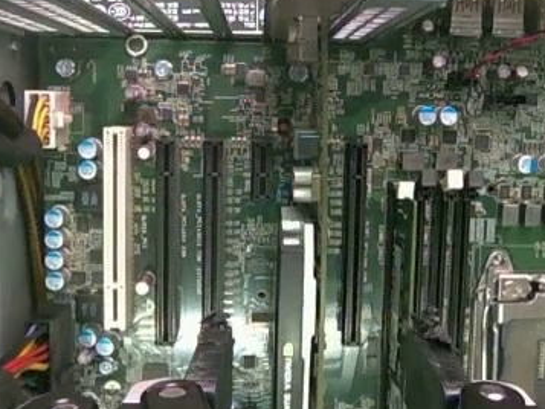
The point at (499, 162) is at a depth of 26.6 centimetres.
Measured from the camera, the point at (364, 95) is 26.1 centimetres away.
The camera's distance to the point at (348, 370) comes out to 28.0 centimetres.
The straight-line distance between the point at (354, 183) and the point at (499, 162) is 6.8 centimetres.
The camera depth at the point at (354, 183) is 25.8 centimetres.
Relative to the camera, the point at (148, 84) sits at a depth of 25.8 centimetres.
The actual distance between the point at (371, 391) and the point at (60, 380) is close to 13.7 centimetres.
